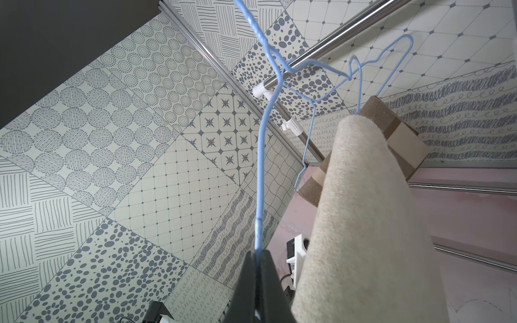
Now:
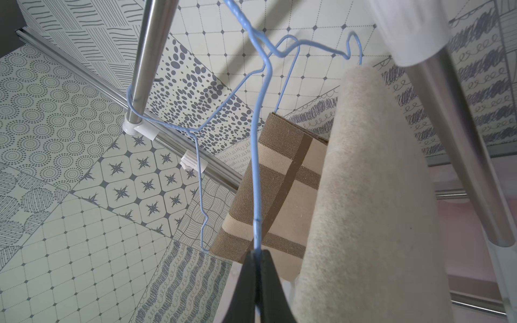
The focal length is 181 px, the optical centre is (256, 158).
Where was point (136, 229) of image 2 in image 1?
[217, 172]
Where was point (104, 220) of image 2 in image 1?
[199, 160]
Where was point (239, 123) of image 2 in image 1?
[319, 101]
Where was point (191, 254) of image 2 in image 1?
[251, 203]
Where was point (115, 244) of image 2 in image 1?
[204, 179]
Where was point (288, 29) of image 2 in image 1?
[405, 30]
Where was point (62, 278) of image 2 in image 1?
[173, 193]
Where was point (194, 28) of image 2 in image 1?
[317, 17]
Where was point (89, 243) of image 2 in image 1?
[189, 174]
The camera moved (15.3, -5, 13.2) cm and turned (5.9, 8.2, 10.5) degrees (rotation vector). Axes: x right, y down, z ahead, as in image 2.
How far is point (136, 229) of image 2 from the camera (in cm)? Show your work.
Same point in image 1: (217, 172)
Lens distortion: small
Corrected for the turn = (217, 172) rotated by (-5.9, -8.2, -10.5) degrees = (193, 202)
Parallax in x = 193 − 136 = 57 px
Pixels from centre = 193 − 256 = -63 px
Depth = (focal length × move right − pixels from centre × move ahead) ÷ parallax = (181 × 15.3 − (-63) × 13.2) ÷ 57 = (2769.3 − (-831.6)) ÷ 57 = 3600.9 ÷ 57 = 63.2 cm
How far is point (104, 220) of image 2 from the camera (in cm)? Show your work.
Same point in image 1: (199, 160)
Lens distortion: small
Corrected for the turn = (199, 160) rotated by (-5.9, -8.2, -10.5) degrees = (172, 193)
Parallax in x = 172 − 104 = 68 px
Pixels from centre = 172 − 256 = -84 px
Depth = (focal length × move right − pixels from centre × move ahead) ÷ parallax = (181 × 15.3 − (-84) × 13.2) ÷ 68 = (2769.3 − (-1108.8)) ÷ 68 = 3878.1 ÷ 68 = 57.0 cm
